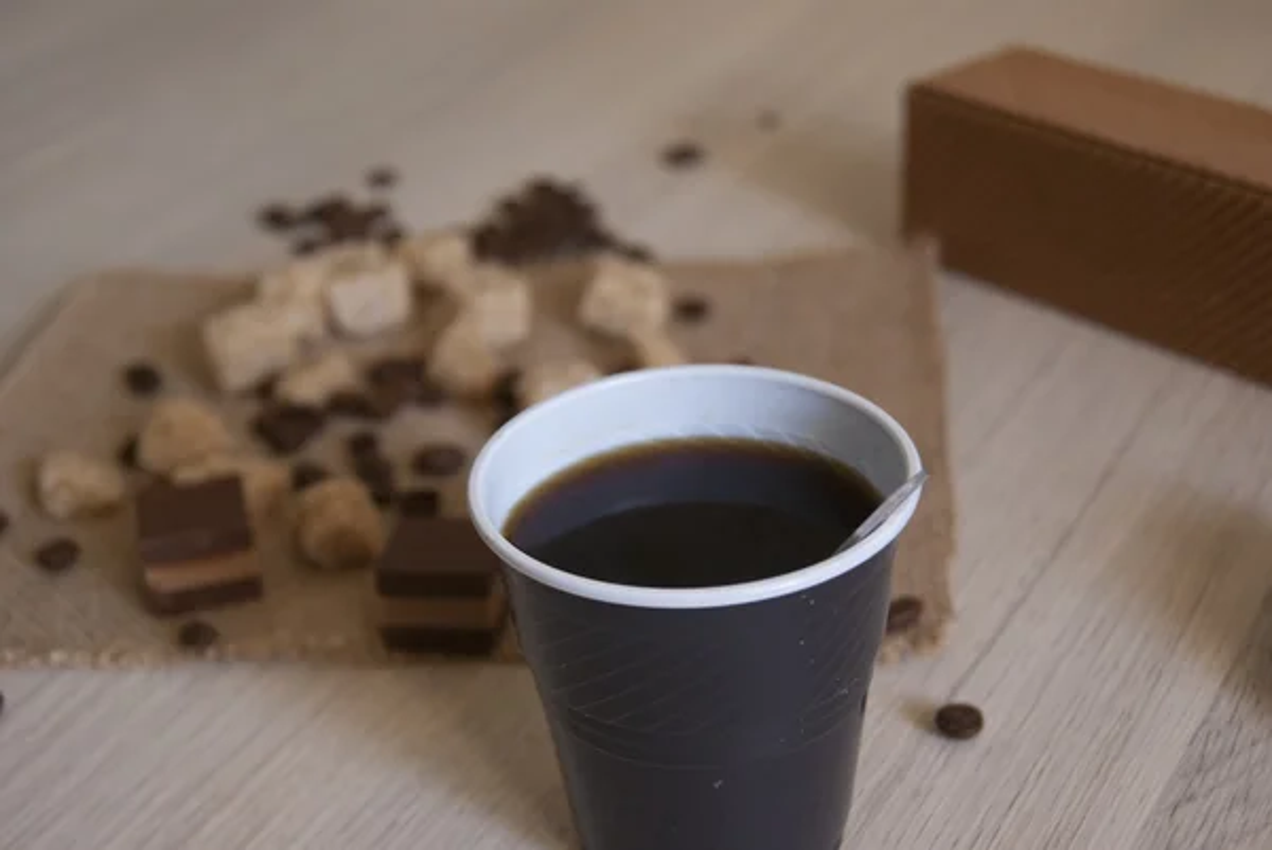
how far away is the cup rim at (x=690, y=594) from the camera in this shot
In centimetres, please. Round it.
around 30 centimetres
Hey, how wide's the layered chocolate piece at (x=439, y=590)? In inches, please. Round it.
around 1 inch
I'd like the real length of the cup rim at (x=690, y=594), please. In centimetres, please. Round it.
around 6 centimetres
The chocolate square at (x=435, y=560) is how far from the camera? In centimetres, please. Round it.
around 38 centimetres
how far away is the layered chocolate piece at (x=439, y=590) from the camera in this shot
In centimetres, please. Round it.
around 38 centimetres
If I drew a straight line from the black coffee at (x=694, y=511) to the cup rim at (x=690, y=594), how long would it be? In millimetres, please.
around 33 millimetres
